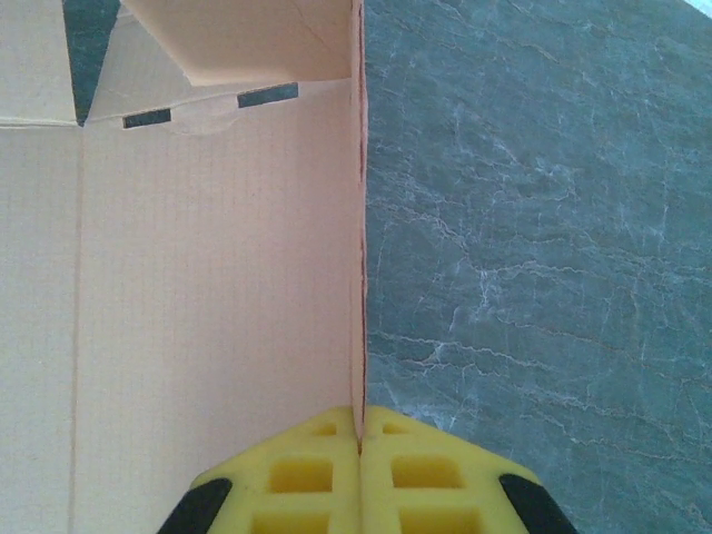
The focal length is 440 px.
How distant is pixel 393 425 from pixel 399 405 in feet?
0.359

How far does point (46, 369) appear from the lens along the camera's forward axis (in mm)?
143

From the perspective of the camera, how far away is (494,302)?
212mm

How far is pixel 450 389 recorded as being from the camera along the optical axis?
0.635 ft

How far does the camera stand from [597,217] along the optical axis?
244mm

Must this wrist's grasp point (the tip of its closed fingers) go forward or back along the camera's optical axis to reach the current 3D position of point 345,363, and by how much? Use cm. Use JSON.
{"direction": "forward", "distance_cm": 5.9}

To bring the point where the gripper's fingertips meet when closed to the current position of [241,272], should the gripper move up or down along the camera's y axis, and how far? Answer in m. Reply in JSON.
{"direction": "up", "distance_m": 0.032}

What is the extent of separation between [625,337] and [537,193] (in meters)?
0.088

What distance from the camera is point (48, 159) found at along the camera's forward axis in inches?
6.41

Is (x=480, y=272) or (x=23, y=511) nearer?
(x=23, y=511)

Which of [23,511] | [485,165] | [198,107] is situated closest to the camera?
[23,511]

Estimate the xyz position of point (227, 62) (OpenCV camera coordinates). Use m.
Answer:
(-0.051, -0.077, 0.166)

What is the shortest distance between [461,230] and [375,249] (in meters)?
0.047

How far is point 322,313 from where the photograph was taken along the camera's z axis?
0.158 metres

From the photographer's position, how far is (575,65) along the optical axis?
0.279 metres

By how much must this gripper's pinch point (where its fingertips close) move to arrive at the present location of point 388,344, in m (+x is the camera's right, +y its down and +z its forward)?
(0.012, 0.001, 0.100)

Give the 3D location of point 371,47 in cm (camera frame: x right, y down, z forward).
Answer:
(0.6, -12.2, 24.5)

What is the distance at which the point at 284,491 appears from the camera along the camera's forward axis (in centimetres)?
7.3

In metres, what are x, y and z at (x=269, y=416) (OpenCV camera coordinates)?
(-0.030, 0.051, 0.146)

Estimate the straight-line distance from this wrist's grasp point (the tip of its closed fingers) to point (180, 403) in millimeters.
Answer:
81

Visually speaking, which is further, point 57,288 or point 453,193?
point 453,193

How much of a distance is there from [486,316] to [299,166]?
11.2 centimetres

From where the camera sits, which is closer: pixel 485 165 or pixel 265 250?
pixel 265 250

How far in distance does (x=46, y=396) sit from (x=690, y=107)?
1.279 feet

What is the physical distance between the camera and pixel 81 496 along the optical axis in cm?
13.6

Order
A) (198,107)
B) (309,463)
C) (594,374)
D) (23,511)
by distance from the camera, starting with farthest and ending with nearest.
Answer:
(594,374), (198,107), (23,511), (309,463)

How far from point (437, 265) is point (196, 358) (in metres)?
0.117
